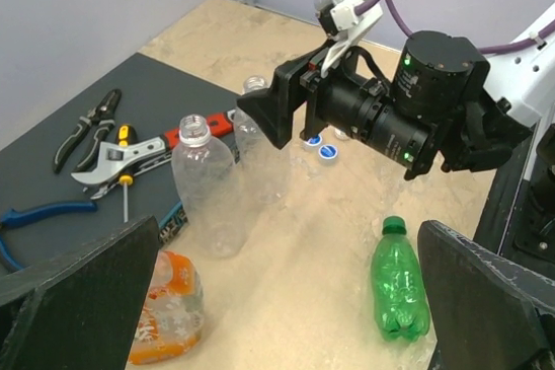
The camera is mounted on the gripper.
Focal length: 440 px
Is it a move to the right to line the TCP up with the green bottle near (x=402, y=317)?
Yes
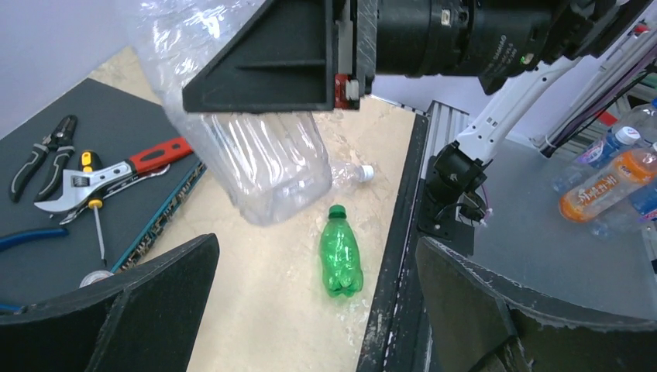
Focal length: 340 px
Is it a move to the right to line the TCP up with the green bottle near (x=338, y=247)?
Yes
